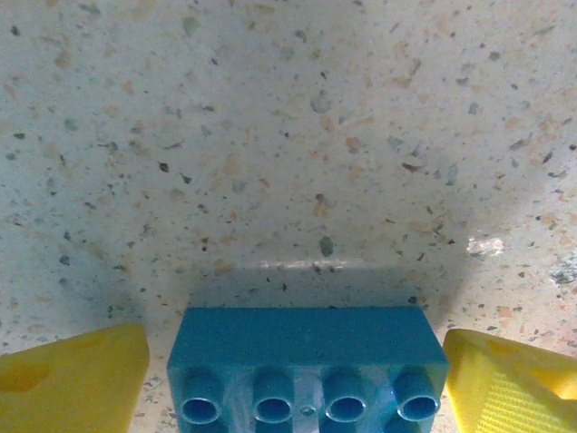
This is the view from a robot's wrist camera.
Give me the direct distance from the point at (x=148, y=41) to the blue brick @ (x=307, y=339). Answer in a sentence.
The estimated distance from the blue brick @ (x=307, y=339) to the point at (x=148, y=41) is 7.2 centimeters.

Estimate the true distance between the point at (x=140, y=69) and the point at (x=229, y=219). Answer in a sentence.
distance from the point at (x=140, y=69) to the point at (x=229, y=219) is roughly 3.6 centimeters

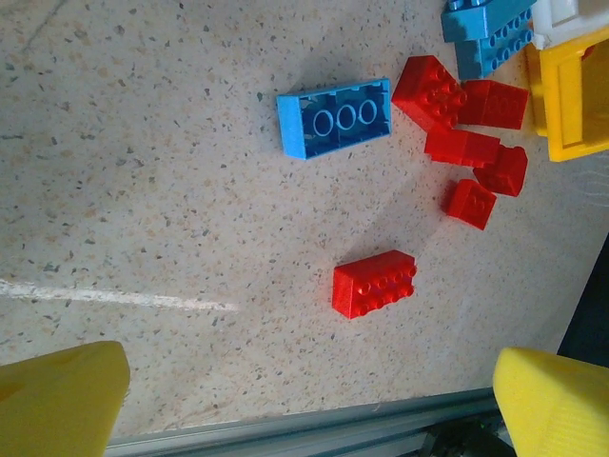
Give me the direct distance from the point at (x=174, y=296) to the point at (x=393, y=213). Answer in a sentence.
The estimated distance from the point at (x=393, y=213) to the point at (x=174, y=296) is 16.5 centimeters.

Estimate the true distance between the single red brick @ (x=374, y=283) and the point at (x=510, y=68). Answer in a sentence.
distance from the single red brick @ (x=374, y=283) to the point at (x=510, y=68) is roughly 22.8 centimeters

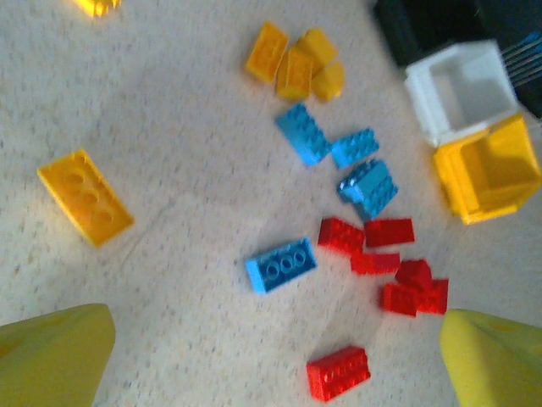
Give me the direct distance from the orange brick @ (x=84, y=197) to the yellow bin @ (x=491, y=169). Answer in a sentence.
The estimated distance from the yellow bin @ (x=491, y=169) to the orange brick @ (x=84, y=197) is 62.3 centimeters.

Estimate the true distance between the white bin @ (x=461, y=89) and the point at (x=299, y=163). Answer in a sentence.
distance from the white bin @ (x=461, y=89) to the point at (x=299, y=163) is roughly 40.5 centimeters

